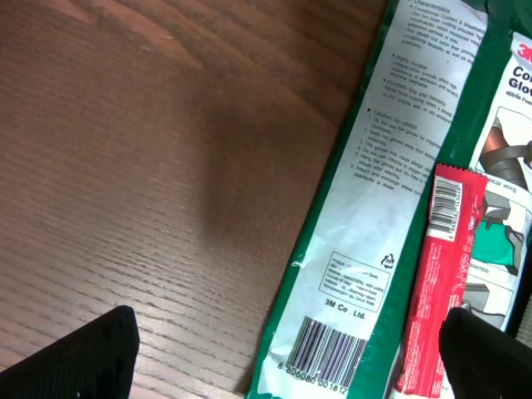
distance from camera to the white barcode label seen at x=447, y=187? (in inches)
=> about 7.7 inches
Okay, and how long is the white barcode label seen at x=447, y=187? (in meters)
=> about 0.031 meters
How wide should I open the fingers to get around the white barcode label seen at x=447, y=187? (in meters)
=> about 0.015 meters
